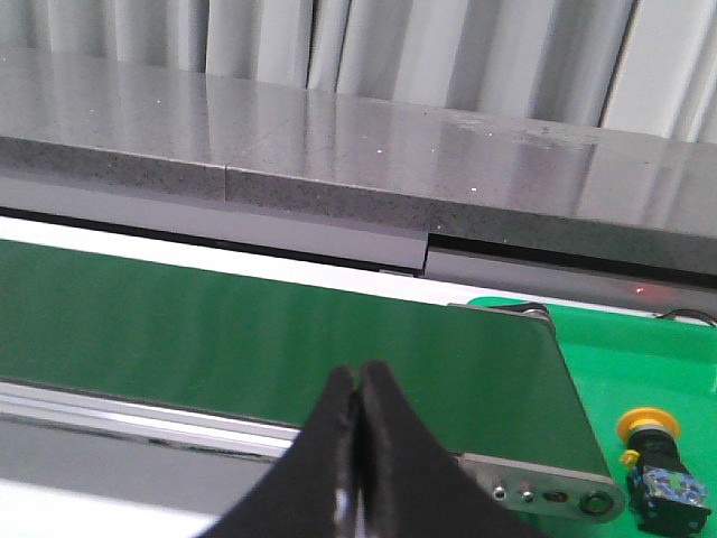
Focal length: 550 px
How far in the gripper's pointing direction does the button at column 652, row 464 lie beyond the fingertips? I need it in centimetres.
18.2 cm
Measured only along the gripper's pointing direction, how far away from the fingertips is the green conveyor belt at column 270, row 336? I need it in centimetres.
21.4 cm
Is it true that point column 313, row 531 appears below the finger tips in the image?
Yes
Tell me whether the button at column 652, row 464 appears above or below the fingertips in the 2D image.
Below
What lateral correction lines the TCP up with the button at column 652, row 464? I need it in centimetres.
18.0 cm right
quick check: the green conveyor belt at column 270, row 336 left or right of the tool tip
Left
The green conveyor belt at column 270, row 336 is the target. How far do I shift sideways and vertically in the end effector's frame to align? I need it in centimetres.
5.9 cm left / 10.2 cm down
